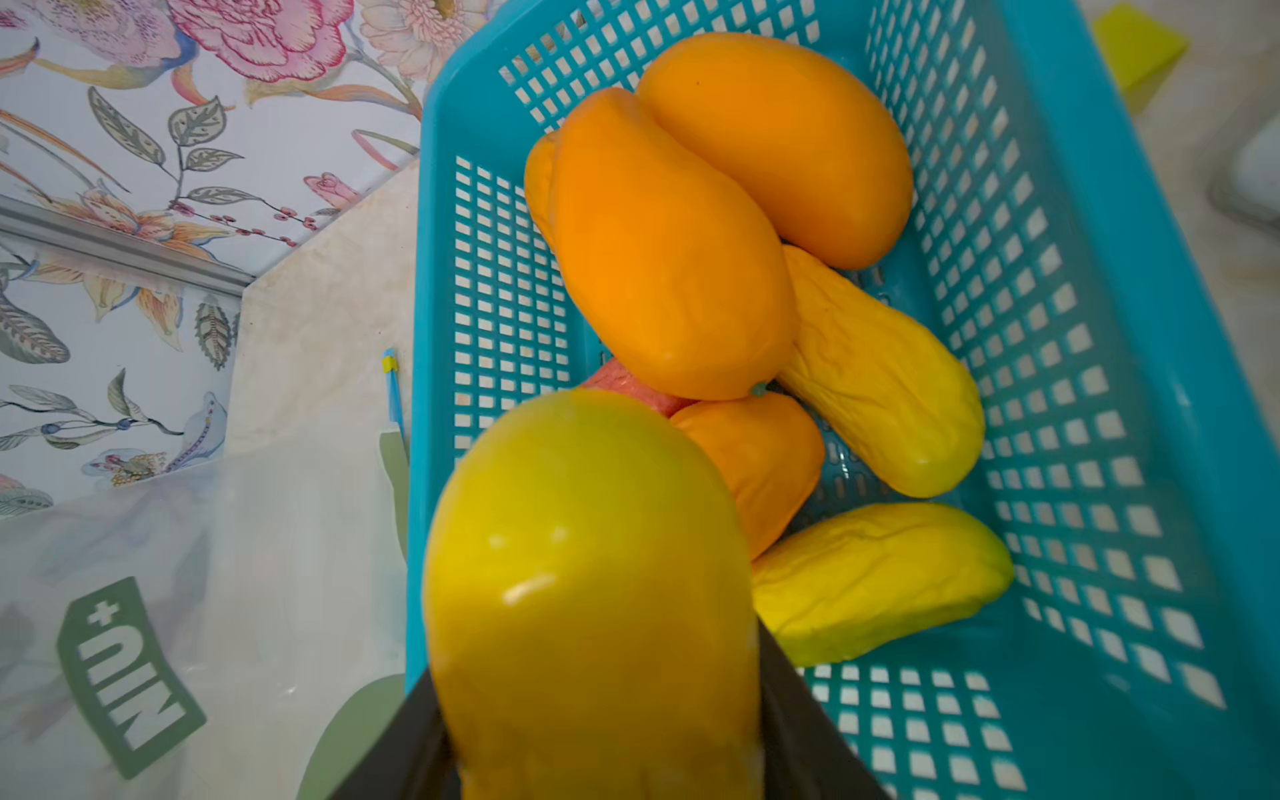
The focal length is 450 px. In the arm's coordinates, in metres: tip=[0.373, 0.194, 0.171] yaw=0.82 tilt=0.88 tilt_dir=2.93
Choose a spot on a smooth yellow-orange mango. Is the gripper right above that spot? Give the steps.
Smooth yellow-orange mango: at (588, 589)
Going straight down, the gripper lands at: (766, 578)
Offset right in the image ~ 0.018 m (as if seen from straight overhead; perspective puts the point's pixel left of the landing spot)
Offset up in the image ~ 0.016 m (as if seen from straight overhead; perspective puts the point's pixel below the landing spot)
Image right, in the arm's axes = (cos(yaw), sin(yaw)) = (cos(0.82), sin(0.82)) = (0.682, 0.731)
Image up, in the arm's axes = (-sin(yaw), cos(yaw)) = (-0.731, 0.682)
Move = offset right * image right + offset up * image up = 0.018 * (0.682, 0.731) + 0.016 * (-0.731, 0.682) = (0.001, 0.024) m
Goal = tip + move = (0.373, 0.194) + (0.001, 0.024) = (0.374, 0.218) m
Length of the move = sqrt(0.001**2 + 0.024**2) = 0.024 m
Lined up (within 0.02 m)? 0.024 >= 0.02, so no
